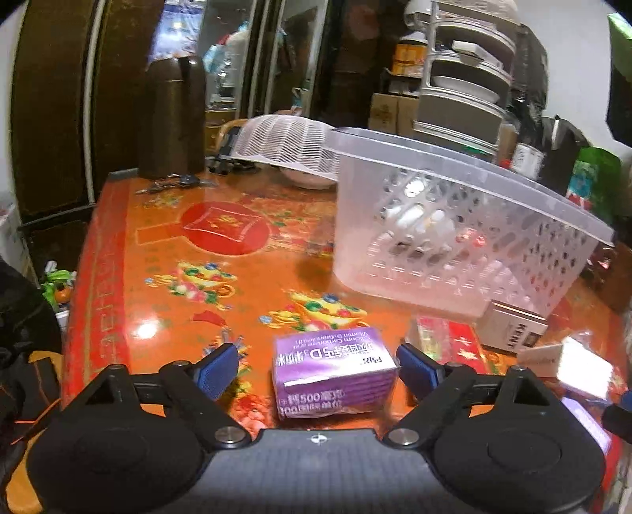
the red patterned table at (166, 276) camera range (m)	0.237
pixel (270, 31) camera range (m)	0.828
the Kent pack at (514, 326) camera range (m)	0.193
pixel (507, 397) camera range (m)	0.071
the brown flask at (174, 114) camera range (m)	0.445
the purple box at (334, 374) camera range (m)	0.121
